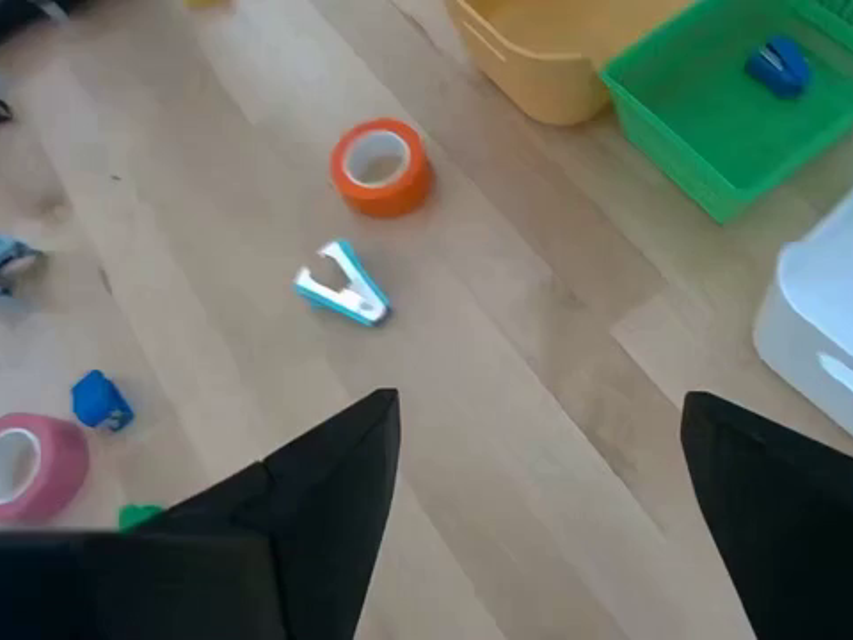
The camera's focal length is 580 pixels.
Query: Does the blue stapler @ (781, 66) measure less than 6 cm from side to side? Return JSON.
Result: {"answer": true}
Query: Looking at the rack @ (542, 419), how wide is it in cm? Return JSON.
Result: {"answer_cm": null}
